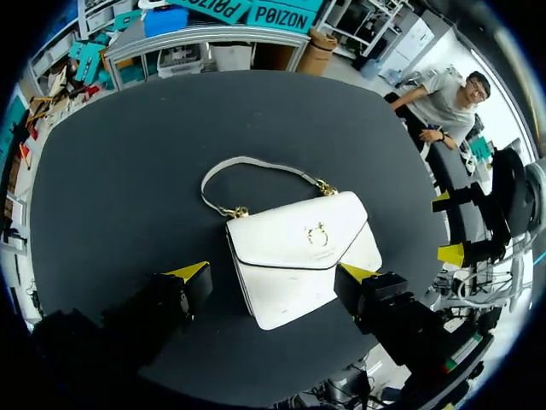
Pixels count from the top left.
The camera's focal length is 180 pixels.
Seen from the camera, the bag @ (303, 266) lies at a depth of 195 millimetres.
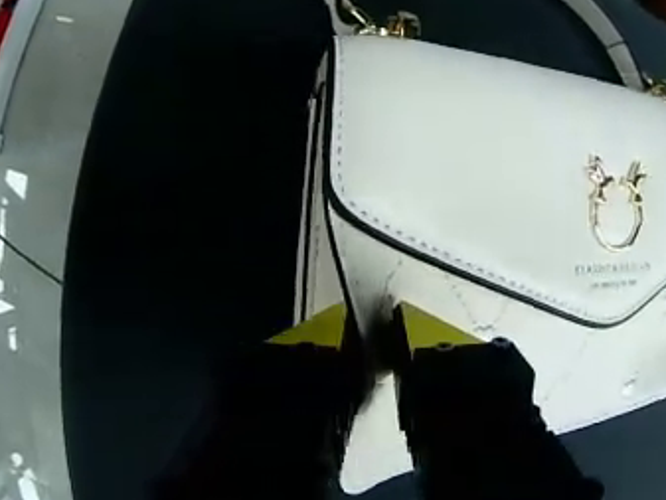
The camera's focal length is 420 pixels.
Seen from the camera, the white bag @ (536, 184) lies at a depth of 121 millimetres.
